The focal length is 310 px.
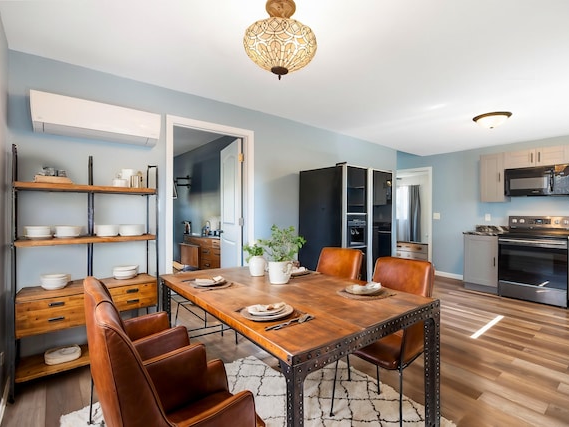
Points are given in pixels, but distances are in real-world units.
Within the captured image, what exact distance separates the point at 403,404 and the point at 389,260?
2.94 ft

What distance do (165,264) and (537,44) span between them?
3490mm

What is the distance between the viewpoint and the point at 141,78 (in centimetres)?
282

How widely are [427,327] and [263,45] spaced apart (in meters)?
1.63

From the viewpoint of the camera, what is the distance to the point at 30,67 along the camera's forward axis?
243cm

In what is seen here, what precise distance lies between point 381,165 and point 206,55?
12.1ft

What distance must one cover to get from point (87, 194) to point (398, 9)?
105 inches

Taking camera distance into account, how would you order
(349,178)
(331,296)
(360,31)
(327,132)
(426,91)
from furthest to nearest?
(327,132) > (349,178) > (426,91) > (360,31) > (331,296)

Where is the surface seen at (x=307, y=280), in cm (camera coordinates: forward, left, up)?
(209, -16, -45)

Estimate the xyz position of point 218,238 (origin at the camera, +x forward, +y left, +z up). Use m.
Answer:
(4.93, 1.03, -0.40)

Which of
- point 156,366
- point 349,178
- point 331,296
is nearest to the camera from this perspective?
point 156,366

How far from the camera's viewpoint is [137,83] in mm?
2868

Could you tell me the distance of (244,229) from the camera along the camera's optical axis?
3.67 metres

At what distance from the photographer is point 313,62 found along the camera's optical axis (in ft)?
8.09

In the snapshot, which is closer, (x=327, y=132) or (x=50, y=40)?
(x=50, y=40)

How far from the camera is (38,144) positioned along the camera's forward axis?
2456 mm

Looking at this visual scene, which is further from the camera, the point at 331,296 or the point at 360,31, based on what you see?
the point at 360,31

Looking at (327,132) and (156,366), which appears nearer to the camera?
(156,366)

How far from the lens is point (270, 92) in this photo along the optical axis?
3087mm

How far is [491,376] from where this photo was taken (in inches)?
87.3

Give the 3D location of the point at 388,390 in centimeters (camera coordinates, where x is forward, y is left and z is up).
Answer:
(206, -71, -119)

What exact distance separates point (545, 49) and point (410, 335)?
7.40ft

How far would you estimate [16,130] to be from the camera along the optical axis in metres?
2.37
